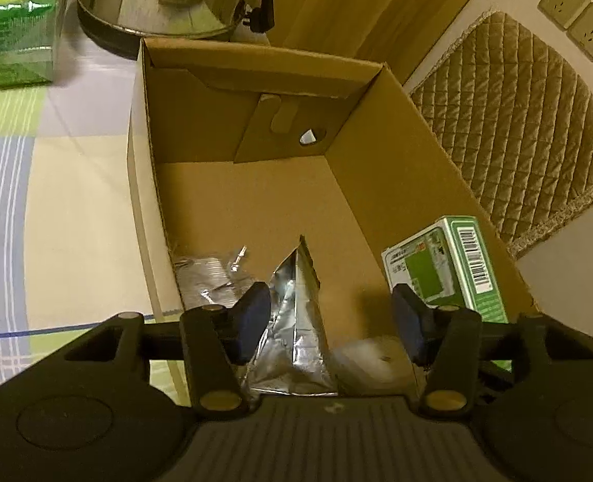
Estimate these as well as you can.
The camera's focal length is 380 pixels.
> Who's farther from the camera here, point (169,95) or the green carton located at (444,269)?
Between point (169,95) and the green carton located at (444,269), the more distant from the lens is point (169,95).
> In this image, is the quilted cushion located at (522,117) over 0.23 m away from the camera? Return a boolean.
true
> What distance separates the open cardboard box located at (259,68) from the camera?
The open cardboard box located at (259,68) has a depth from the camera of 0.263 m.
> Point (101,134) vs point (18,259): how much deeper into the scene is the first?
Compared with point (18,259), point (101,134) is farther from the lens by 0.079 m.
